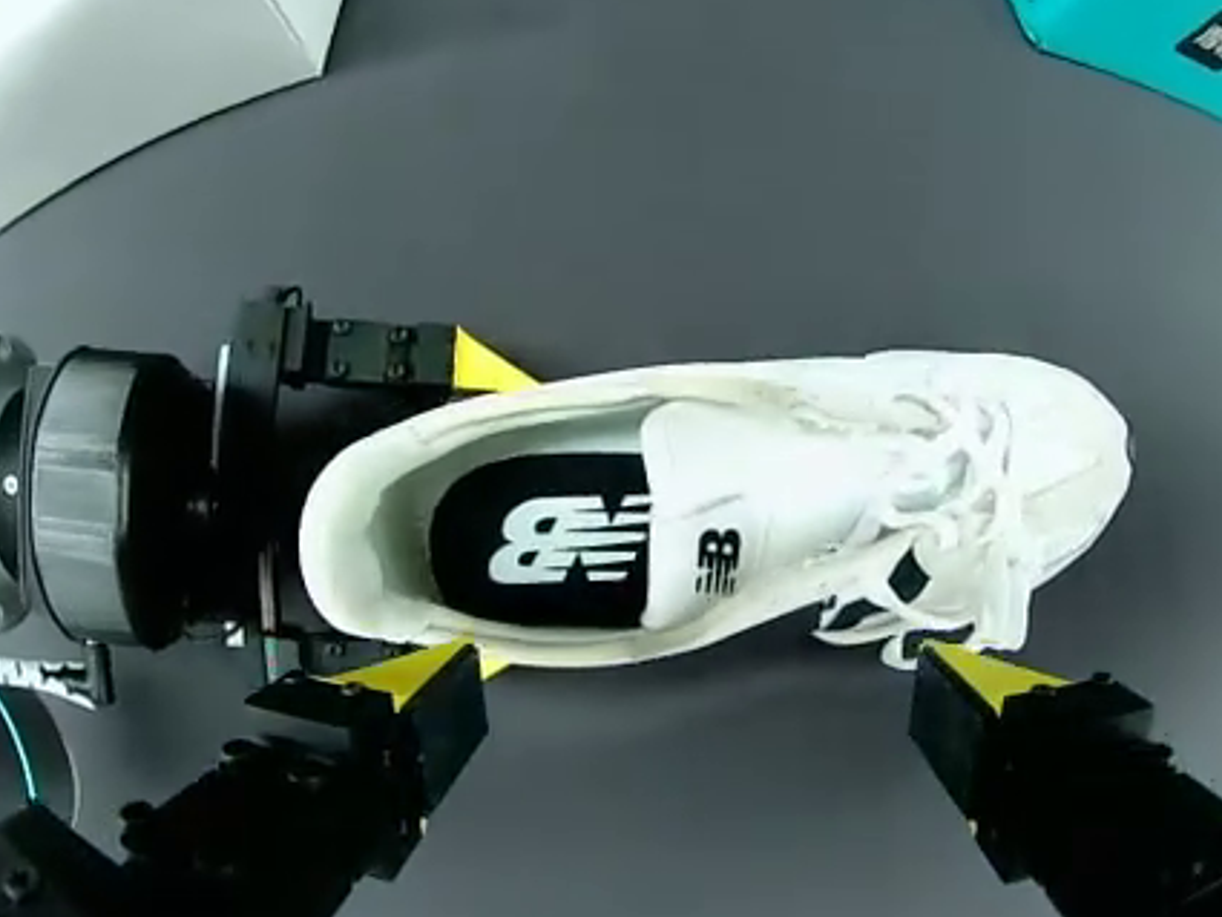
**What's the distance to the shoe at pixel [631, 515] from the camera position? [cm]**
19.6

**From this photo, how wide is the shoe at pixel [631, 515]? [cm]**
6.9

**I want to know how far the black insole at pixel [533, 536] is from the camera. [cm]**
19.1

